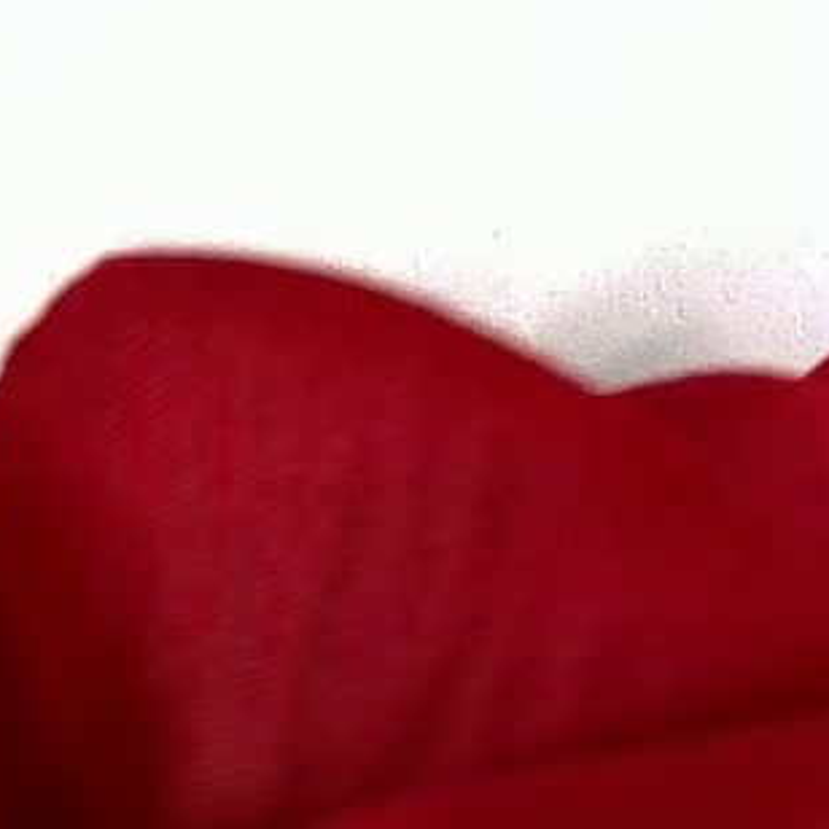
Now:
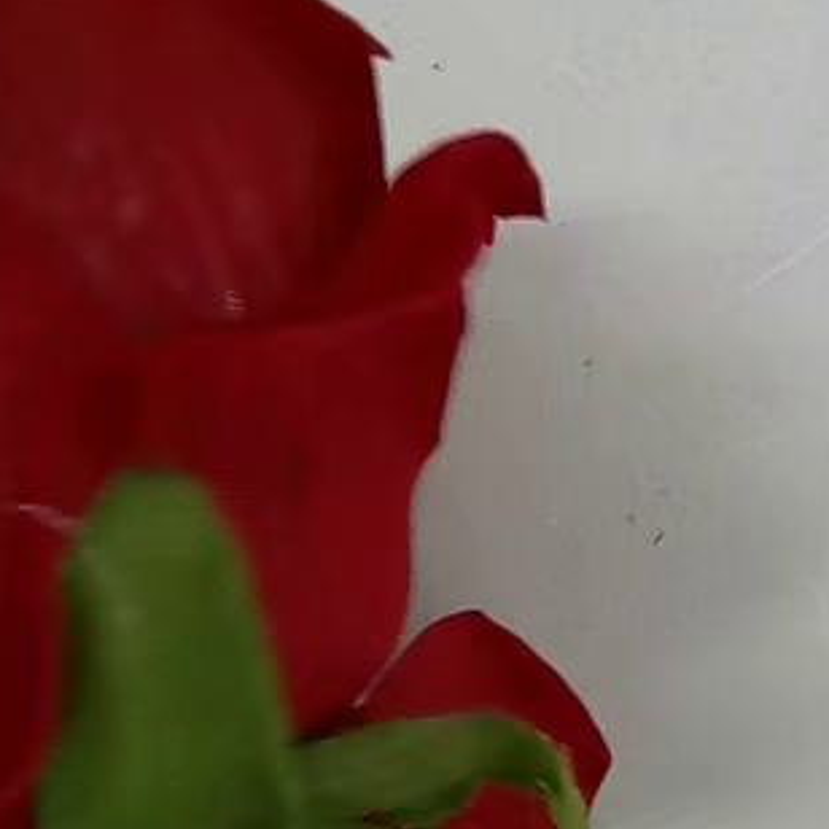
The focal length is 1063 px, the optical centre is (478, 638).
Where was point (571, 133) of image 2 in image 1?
out of view
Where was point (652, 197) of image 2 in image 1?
out of view
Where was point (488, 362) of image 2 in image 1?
out of view
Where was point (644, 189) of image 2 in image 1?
out of view
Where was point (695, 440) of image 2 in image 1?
out of view
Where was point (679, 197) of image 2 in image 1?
out of view
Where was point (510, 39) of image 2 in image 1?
out of view
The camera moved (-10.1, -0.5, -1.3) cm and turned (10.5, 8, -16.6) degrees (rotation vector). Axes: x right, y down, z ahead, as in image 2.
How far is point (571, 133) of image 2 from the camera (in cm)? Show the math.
In image 1: out of view, so can't triangulate
Depth ≈ 11.3 cm
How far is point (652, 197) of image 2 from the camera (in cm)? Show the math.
In image 1: out of view, so can't triangulate
Depth ≈ 11.2 cm
